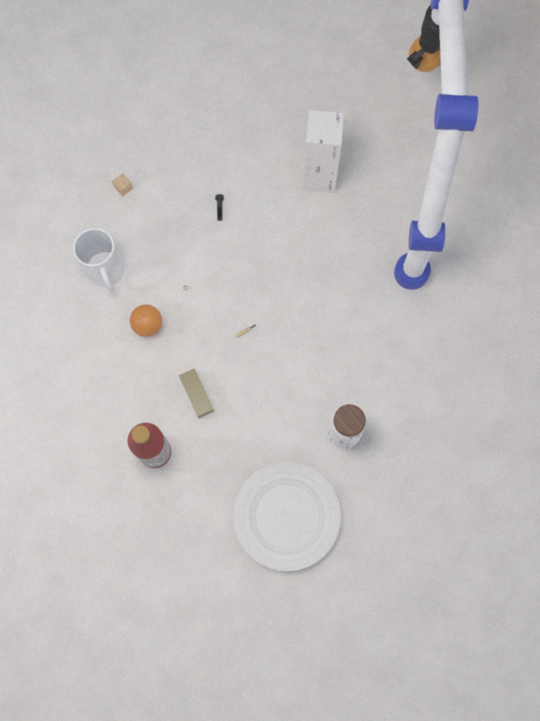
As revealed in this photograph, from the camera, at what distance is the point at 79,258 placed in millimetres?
1653

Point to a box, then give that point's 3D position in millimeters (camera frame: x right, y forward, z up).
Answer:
[323, 151], at (103, 1616, 404)

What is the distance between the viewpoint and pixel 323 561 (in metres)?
1.57

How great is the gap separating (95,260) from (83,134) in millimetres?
298

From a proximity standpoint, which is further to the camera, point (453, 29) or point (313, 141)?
point (313, 141)

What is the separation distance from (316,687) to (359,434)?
46.2 centimetres

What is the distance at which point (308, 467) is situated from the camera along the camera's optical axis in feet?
5.25

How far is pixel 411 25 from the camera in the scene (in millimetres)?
1890

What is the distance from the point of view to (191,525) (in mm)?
1589

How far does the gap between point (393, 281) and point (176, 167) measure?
0.53 metres

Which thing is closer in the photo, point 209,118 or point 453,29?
point 453,29

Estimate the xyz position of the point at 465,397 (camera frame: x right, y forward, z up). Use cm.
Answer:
(38.6, 165.4, -7.3)

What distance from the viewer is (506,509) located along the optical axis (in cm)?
159.4

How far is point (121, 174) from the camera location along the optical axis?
1760mm

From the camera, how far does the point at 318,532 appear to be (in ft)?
5.17

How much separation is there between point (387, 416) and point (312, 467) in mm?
179

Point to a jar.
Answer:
(346, 426)

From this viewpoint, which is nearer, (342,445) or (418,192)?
(342,445)

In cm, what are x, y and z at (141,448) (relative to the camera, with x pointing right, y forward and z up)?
(-22.7, 148.0, -15.6)
